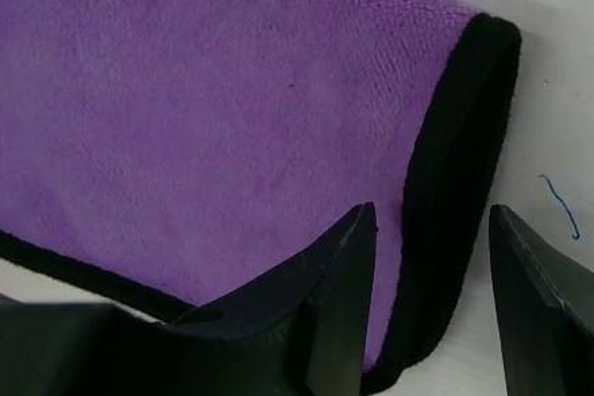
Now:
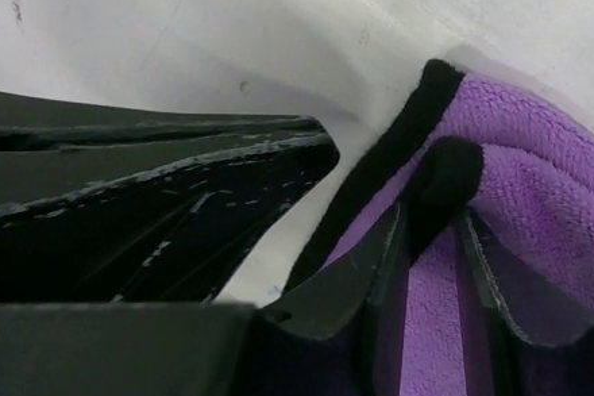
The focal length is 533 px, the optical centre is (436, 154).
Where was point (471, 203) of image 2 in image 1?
moved
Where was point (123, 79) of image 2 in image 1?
out of view
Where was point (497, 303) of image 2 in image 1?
on the gripper
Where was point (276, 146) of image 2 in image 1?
out of view
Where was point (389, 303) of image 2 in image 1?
on the gripper
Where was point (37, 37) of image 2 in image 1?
out of view
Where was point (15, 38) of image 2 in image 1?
out of view
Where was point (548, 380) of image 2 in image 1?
on the gripper
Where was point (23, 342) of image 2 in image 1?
on the gripper
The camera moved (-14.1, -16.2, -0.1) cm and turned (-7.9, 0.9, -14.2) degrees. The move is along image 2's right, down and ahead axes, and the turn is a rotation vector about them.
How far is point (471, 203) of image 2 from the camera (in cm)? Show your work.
Match in image 1: it moved, so can't triangulate
Depth ~ 14.8 cm
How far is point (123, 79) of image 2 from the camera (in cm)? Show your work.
Match in image 1: out of view, so can't triangulate
Depth ~ 18.6 cm
